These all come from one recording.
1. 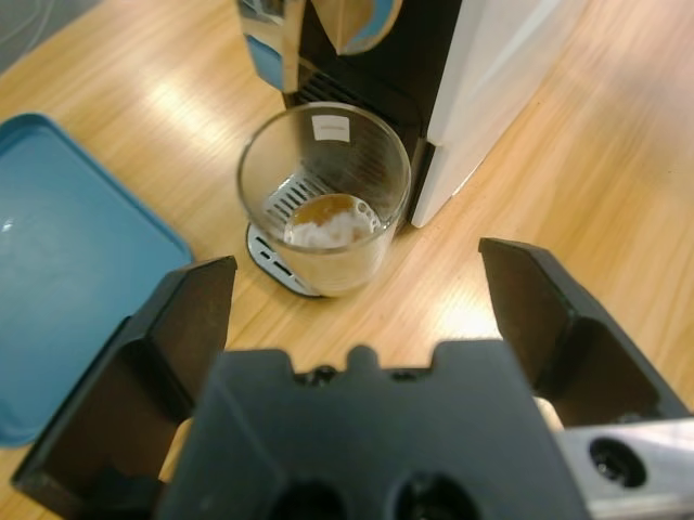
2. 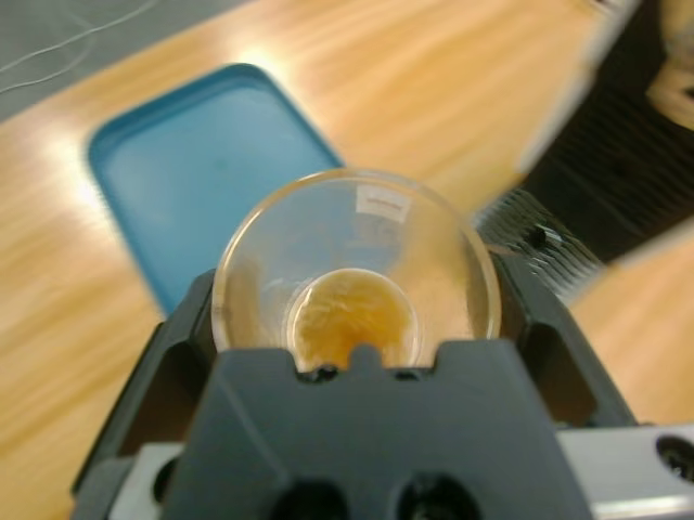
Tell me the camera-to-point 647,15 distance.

12.0 centimeters

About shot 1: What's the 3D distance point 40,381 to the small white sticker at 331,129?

24.4 centimeters

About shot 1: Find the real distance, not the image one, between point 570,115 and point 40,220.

44.3 centimeters

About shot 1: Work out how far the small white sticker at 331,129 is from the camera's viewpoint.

15.1 centimeters

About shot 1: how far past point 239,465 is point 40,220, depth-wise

19.9 centimeters

